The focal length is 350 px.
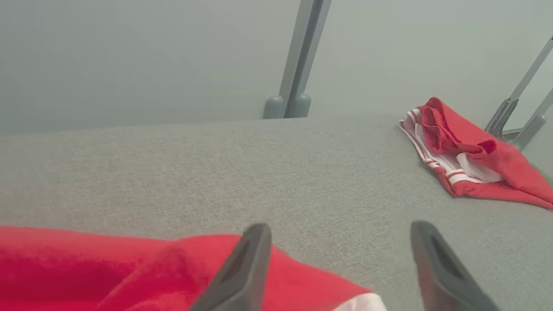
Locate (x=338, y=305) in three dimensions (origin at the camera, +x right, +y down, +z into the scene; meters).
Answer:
(0.025, 0.062, 0.140)

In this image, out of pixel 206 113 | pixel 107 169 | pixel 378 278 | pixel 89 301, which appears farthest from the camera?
pixel 206 113

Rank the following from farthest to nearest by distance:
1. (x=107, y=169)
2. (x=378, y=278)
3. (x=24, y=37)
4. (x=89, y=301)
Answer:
(x=24, y=37)
(x=107, y=169)
(x=378, y=278)
(x=89, y=301)

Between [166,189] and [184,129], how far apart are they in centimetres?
9.4

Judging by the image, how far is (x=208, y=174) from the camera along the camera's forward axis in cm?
30.6

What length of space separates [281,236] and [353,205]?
0.082 meters

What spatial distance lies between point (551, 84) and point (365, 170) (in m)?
1.116

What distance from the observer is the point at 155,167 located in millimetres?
301

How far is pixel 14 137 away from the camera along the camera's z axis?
0.307 metres

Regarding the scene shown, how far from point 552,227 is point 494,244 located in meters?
0.130

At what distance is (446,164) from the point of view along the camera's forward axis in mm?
398

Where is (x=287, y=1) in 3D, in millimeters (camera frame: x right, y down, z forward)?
(22, -259, 646)

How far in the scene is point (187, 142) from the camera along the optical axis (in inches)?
13.42

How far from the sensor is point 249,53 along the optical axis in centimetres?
67.3

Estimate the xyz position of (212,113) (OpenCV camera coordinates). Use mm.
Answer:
(-115, -75, 715)

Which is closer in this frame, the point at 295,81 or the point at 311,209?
the point at 311,209

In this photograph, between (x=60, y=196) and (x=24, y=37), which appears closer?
(x=60, y=196)

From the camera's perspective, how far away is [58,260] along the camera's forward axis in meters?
0.170

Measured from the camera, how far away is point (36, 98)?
1.870 ft

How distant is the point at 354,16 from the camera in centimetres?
71.9

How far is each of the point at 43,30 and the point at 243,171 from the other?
1.237ft

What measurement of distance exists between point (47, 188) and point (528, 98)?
138.3 centimetres

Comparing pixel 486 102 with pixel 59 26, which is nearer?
pixel 59 26
